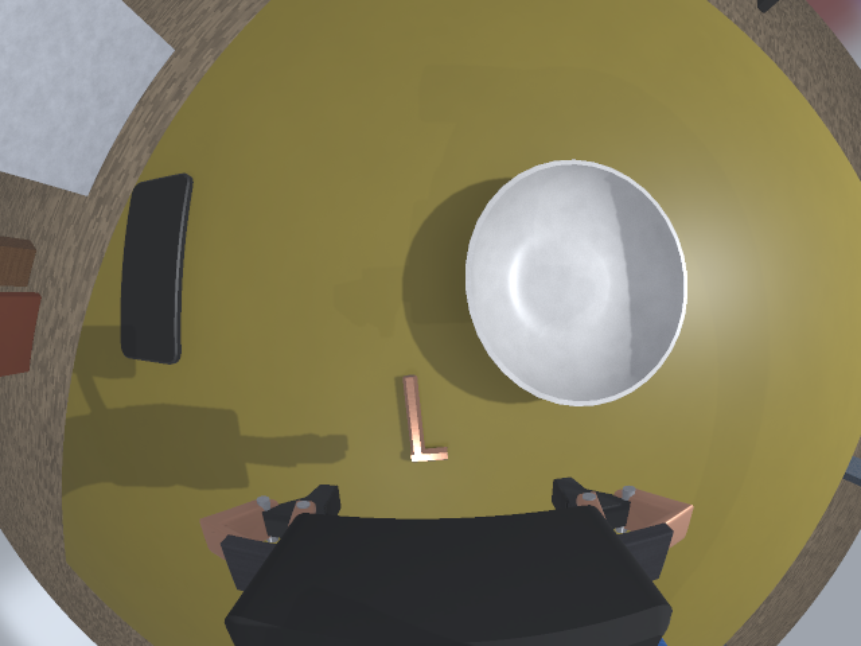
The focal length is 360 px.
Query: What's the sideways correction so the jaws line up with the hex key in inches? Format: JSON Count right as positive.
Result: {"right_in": -0.7}
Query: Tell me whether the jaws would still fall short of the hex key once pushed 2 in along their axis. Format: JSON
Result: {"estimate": true}
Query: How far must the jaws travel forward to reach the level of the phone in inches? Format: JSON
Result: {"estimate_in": 3.8}
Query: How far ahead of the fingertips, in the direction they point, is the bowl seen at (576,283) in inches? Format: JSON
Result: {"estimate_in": 4.1}
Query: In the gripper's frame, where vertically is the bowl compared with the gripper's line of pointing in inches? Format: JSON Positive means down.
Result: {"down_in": -3.4}
